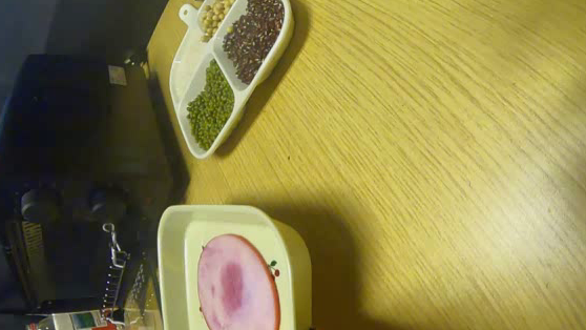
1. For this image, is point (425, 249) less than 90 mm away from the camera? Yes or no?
no
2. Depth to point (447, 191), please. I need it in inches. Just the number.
4.9
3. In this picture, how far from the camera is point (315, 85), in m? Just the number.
0.188
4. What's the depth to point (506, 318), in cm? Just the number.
9.7
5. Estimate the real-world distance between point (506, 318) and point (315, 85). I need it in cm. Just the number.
16.4
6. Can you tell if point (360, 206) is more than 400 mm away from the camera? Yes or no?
no
